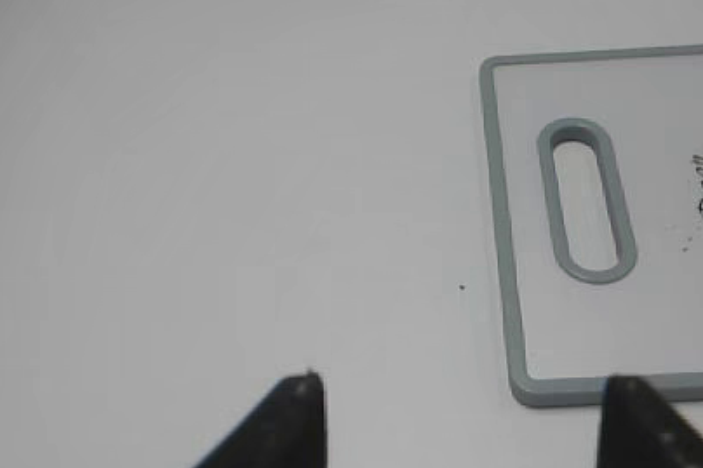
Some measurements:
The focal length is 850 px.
Input: Looking at the image, how far left or right of the fingertips is the cutting board near [582, 369]? Use a full sentence.
Output: Centering the tool tip on the cutting board near [582, 369] calls for a sideways translation of 5.7 centimeters to the right.
Input: How far does the hand have to reach forward to get level with the cutting board near [582, 369]? Use a full sentence.
Output: The remaining forward travel before the fingers are even with the cutting board near [582, 369] is 23.4 centimeters.
